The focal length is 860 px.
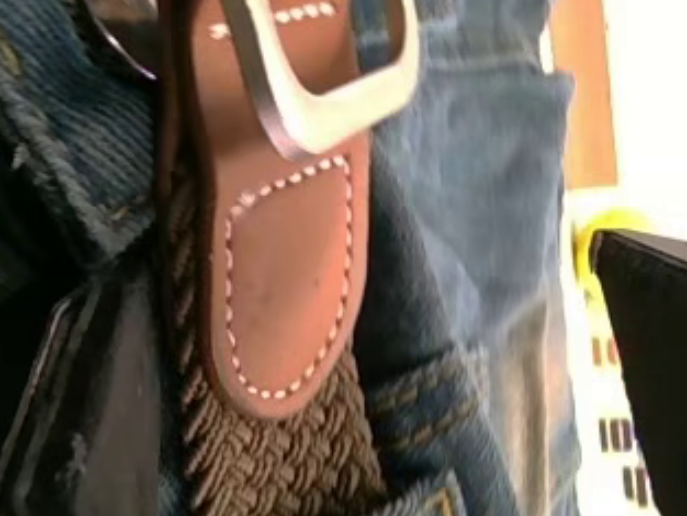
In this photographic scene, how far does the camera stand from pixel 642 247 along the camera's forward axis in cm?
9.4

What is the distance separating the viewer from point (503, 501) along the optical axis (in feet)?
0.403

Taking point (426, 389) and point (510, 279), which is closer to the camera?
point (426, 389)

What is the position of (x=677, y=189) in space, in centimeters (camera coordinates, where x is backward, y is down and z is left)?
(-73.4, -5.5, -27.2)

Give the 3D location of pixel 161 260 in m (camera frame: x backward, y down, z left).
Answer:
(-0.088, 0.000, 0.019)

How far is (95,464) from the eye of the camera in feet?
0.207

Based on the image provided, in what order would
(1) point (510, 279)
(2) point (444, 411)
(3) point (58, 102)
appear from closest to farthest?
(3) point (58, 102), (2) point (444, 411), (1) point (510, 279)

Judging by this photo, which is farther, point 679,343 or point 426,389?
point 426,389

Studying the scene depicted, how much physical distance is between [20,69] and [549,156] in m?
0.194

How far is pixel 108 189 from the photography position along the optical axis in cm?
8.5

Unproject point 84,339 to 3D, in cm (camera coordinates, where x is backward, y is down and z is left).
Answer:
(-7.3, 0.7, 2.2)

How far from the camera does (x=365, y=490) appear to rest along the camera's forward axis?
10.7cm

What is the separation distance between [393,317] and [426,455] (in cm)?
2.1

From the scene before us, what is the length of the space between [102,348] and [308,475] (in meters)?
0.039

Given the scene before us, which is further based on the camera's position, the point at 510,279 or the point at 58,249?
the point at 510,279

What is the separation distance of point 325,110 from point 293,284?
0.019m

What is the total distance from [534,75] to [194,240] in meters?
0.183

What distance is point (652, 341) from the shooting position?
0.291ft

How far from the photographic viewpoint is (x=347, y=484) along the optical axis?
104mm

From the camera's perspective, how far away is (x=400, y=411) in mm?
122

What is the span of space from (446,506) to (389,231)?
4.0 cm

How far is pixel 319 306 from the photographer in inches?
4.01

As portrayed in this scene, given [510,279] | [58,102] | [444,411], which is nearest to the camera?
[58,102]
